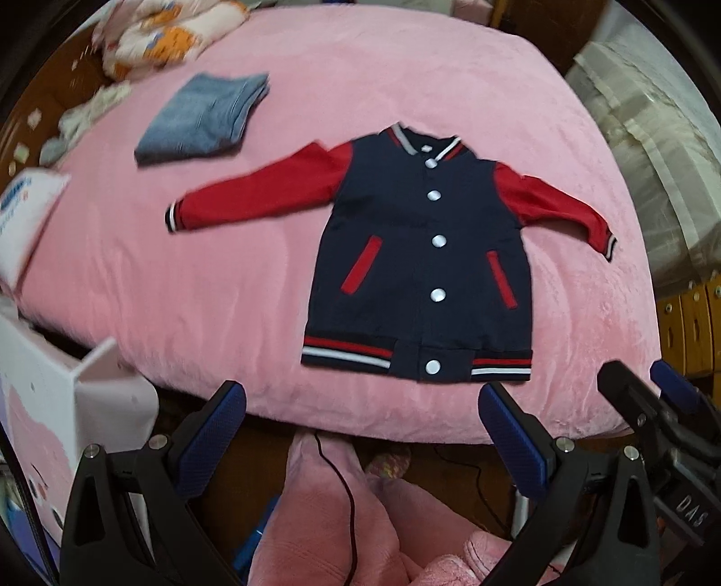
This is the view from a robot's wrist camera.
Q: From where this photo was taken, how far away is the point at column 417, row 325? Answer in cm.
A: 32.5 centimeters
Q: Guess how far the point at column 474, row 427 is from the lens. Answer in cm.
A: 32.5 centimeters
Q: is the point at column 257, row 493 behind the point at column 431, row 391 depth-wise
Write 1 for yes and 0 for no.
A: 1
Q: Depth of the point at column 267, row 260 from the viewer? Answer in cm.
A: 35.9 centimeters
